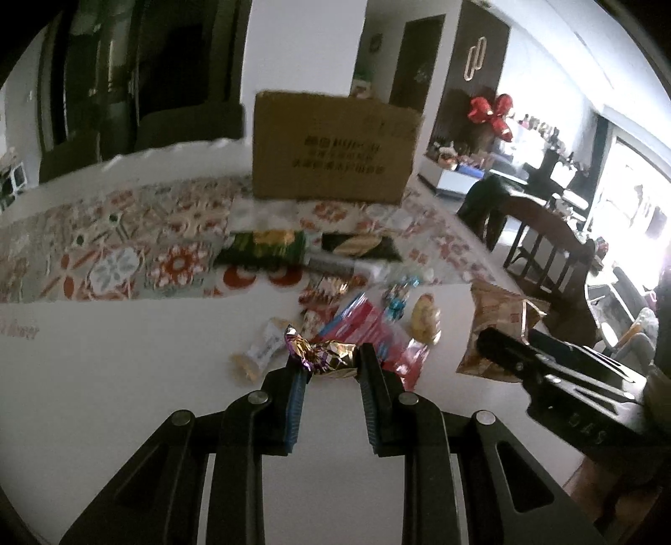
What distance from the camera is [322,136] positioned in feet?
0.95

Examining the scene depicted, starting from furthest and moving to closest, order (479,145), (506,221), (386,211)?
1. (479,145)
2. (506,221)
3. (386,211)

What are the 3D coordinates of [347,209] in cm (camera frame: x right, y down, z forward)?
(2.2, -10.8, 35.8)

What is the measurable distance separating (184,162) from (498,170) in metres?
3.11

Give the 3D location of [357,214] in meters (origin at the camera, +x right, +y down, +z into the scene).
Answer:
(0.034, -0.099, 0.351)

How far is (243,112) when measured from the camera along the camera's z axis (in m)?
0.60

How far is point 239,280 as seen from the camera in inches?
9.09

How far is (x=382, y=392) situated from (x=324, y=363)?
0.04m

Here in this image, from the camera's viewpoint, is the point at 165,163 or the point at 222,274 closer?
the point at 222,274

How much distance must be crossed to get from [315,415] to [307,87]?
1474 millimetres

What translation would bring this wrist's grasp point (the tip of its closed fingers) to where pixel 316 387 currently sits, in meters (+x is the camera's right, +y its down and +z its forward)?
(-0.011, 0.037, 0.040)

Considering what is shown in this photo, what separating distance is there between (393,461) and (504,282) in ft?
0.89

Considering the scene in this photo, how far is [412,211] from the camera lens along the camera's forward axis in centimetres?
38.9

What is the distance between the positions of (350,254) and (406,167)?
181mm

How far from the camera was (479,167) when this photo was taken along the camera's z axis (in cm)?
206.2

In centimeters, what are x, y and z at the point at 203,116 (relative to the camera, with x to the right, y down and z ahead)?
(-38.0, -49.6, 57.1)

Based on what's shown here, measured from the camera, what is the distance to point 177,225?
0.28 m

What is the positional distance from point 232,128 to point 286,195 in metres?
0.47

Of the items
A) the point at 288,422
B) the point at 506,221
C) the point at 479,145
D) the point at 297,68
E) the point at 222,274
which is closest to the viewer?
the point at 288,422

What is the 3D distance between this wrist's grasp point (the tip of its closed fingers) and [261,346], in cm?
6.8

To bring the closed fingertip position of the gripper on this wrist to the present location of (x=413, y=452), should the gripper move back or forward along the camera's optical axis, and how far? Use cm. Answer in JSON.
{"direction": "back", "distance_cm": 7.8}

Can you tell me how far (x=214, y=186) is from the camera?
0.37 meters

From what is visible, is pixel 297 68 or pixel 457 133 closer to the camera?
pixel 297 68

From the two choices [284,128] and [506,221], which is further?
[506,221]

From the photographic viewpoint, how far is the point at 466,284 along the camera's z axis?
278mm

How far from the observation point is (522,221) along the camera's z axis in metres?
0.45

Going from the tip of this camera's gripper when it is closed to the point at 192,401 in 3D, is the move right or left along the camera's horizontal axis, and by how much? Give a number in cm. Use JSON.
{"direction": "left", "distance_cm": 9.5}
